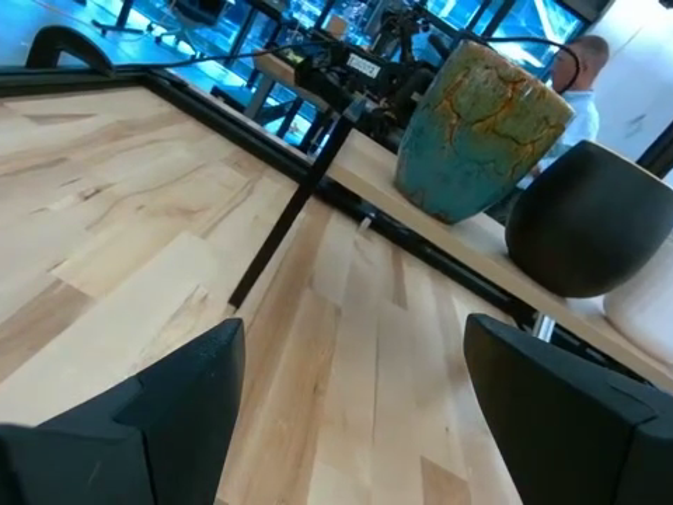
Please report the distance between the lens and the spot at pixel (x=627, y=107).
A: 140 in
B: 543 in
C: 276 in
Answer: A
Determine the distance from the spot at pixel (x=627, y=107) to the spot at pixel (x=153, y=163).
A: 158 in
B: 305 in
Answer: A
Checking: how far is the spot at pixel (x=490, y=140) from the spot at pixel (x=260, y=206)?
A: 7 in
B: 13 in
C: 3 in
Answer: B
distance from camera to the spot at pixel (x=260, y=206)?
A: 41 in
B: 23 in
Answer: B
